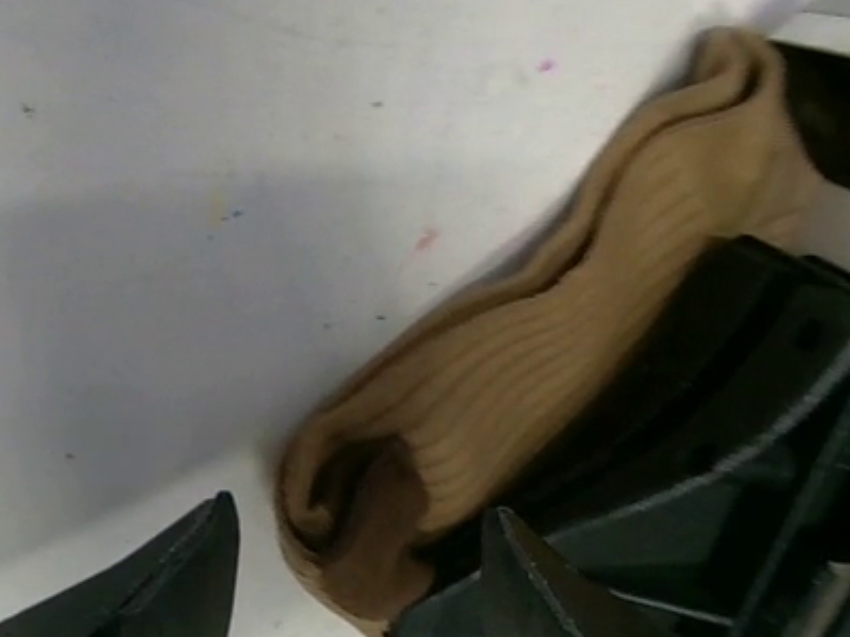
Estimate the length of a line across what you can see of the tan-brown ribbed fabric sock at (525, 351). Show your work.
Real span ≈ 15.3 cm
Opposite edges: (296, 573), (783, 102)
Span in the image = √((783 - 296)² + (573 - 102)²) = 678 px
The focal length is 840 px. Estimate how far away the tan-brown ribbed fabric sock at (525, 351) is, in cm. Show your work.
Distance = focal length × real span / span in the image = 840 × 15.3 / 678 = 19.0 cm
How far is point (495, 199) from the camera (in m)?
0.175
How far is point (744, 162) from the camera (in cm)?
19.3
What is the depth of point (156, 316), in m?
0.143
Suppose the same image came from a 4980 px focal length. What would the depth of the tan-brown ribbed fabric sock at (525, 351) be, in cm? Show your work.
Distance = focal length × real span / span in the image = 4980 × 15.3 / 678 = 112.4 cm
